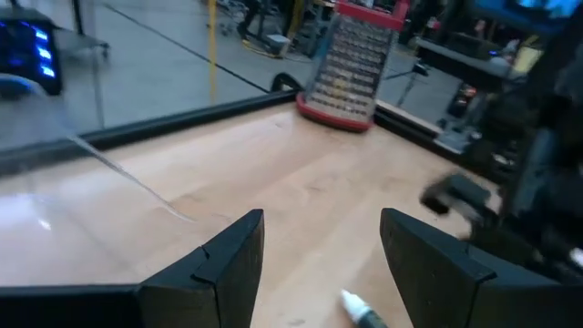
[request] The white-tipped bottle seen at (362,312) sideways from the fingers: how far?
A. left 4.5 cm
B. right 4.5 cm
[reply] B. right 4.5 cm
[request] How far is the white-tipped bottle seen at (362,312) from the tool's pointing line, up or down, in the wrist camera image?
A. up 13.7 cm
B. down 13.7 cm
[reply] B. down 13.7 cm
[request] How far ahead along the tool axis is the white-tipped bottle seen at (362,312) from the TCP?
A. 4.9 cm
B. 8.7 cm
[reply] B. 8.7 cm
